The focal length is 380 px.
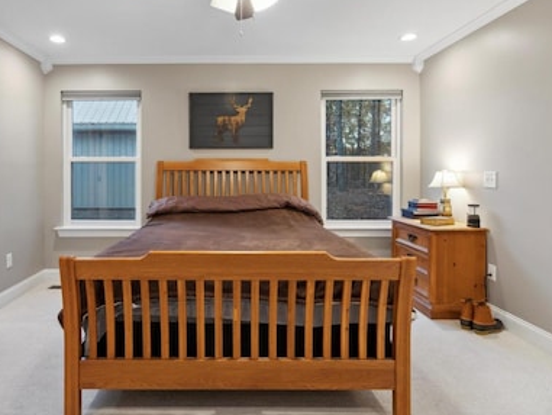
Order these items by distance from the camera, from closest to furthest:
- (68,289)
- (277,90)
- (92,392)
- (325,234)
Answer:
1. (68,289)
2. (92,392)
3. (325,234)
4. (277,90)

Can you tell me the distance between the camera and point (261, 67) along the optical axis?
156 inches

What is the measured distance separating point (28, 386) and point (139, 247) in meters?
0.92

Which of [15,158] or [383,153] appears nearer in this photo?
[15,158]

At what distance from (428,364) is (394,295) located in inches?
36.6

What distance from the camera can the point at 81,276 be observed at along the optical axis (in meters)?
1.59

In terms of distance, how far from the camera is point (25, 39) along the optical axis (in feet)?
10.1

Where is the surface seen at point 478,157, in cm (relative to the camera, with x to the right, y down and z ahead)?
(160, -42, 335)

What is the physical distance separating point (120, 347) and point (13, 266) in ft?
7.25

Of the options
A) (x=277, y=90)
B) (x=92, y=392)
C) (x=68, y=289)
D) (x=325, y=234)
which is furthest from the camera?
(x=277, y=90)

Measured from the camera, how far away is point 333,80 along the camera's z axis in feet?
13.4

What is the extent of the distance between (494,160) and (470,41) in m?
1.04

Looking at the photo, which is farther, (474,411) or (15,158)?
(15,158)

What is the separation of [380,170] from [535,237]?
1724mm

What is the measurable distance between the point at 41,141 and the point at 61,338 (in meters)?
2.17

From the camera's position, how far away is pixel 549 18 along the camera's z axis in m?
2.61

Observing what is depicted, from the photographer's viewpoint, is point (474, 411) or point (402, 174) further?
point (402, 174)

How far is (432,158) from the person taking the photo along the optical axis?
4056mm

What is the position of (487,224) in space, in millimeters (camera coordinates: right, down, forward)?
(1608, 108, 3297)

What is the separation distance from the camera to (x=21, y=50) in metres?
3.18

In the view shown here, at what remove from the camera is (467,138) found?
3483 millimetres

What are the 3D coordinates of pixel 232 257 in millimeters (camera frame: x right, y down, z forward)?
(-201, 210, 1674)

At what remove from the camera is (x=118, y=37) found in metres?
3.13
